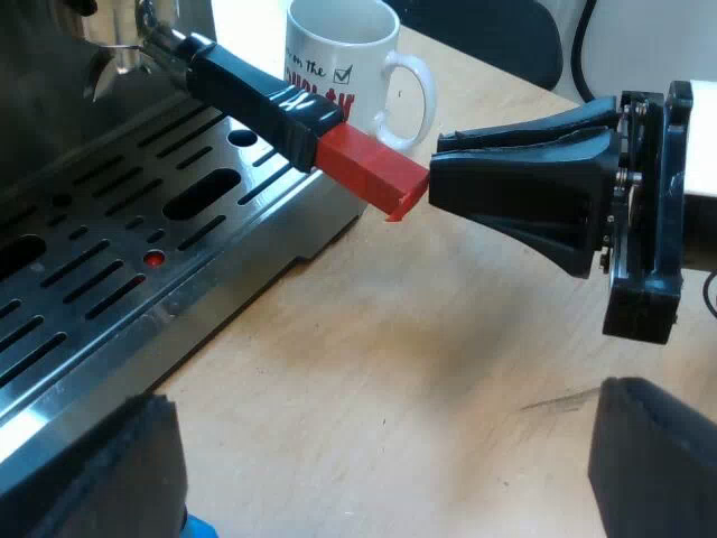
Suppose the image is rotated 180 degrees. Which of the white mug or the red block @ <369, 167> would end up nearer the top edge?

the red block

Considering only the white mug and the red block @ <369, 167>, is the white mug in the background or the foreground?

the background

